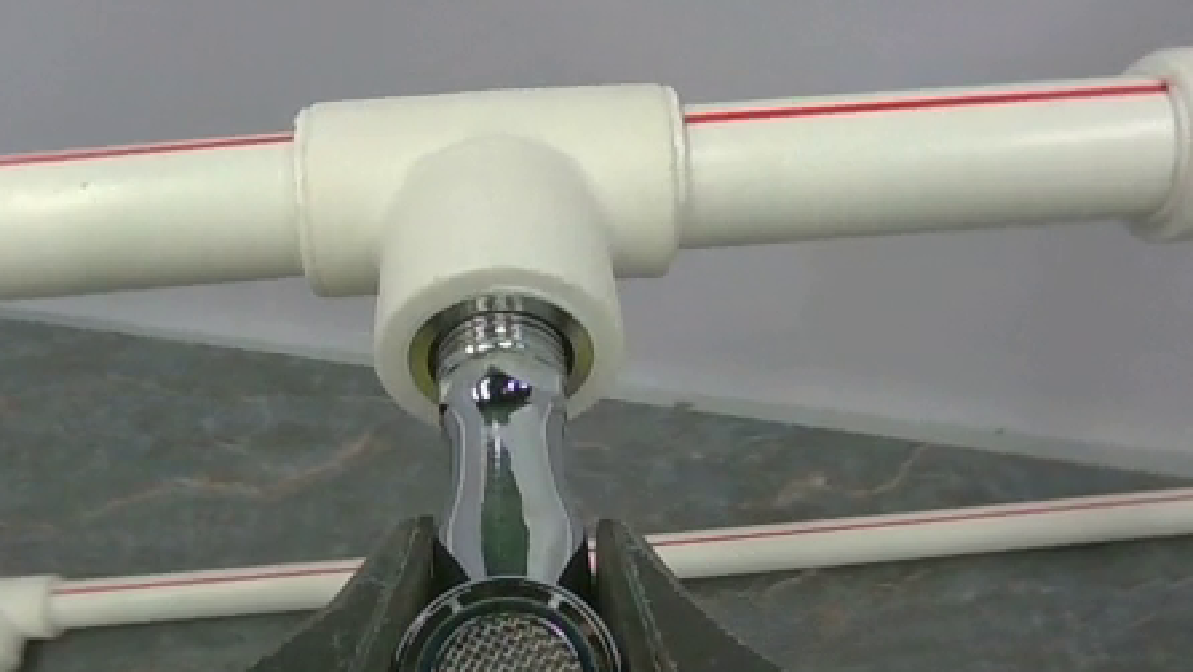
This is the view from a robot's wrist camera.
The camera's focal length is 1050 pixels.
1. From this vantage point, how far off is the white pipe at column 1025, row 153? No need to be exact.
~0.17 m
2. How long is the white pipe at column 1025, row 153 physically? No need to be exact.
~0.08 m
3. Planning a pinch grasp: is the white pipe at column 1025, row 153 narrower than the 0.01 m finger gap? Yes or no?
no
